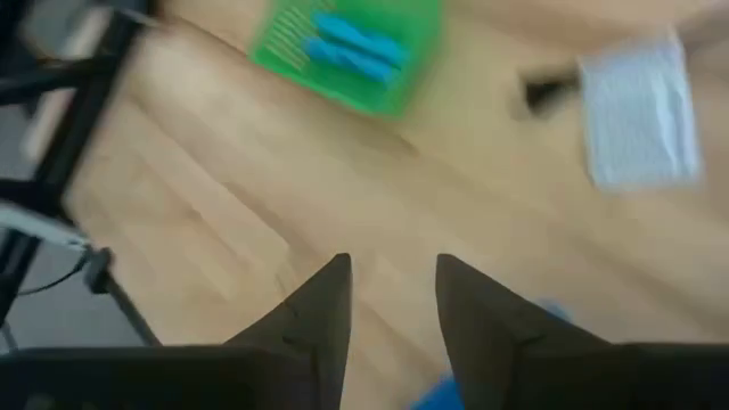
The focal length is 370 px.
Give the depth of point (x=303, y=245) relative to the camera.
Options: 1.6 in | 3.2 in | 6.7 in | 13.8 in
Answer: 13.8 in
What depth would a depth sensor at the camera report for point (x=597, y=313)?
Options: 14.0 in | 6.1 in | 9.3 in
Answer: 9.3 in
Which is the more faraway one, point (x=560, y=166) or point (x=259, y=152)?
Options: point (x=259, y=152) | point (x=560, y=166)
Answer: point (x=259, y=152)
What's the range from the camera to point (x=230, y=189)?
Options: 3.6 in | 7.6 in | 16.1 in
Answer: 16.1 in
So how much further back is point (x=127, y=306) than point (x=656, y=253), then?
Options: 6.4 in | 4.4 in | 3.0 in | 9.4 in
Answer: 9.4 in
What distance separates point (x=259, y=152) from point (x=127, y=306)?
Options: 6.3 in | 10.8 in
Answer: 10.8 in
